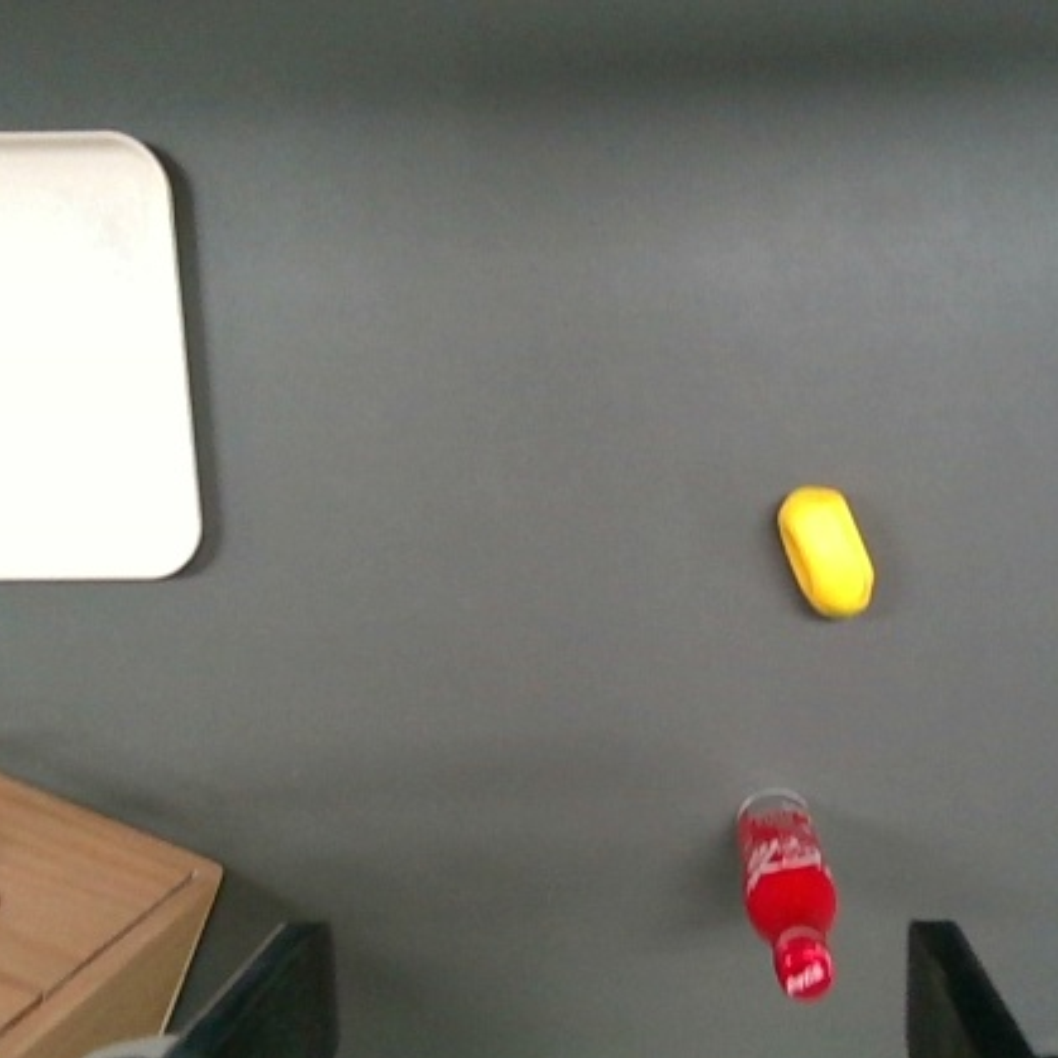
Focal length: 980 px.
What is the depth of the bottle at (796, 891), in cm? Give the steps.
True size ≈ 5.0 cm
Edges: (746, 908), (832, 880)
Size in the image = √((832 - 746)² + (908 - 880)²) = 90 px
Distance from the camera = focal length · true size / size in the image = 980 · 5.0 / 90 = 54.4 cm
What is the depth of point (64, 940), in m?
0.534
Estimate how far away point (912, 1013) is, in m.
0.135
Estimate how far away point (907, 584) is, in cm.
62.7
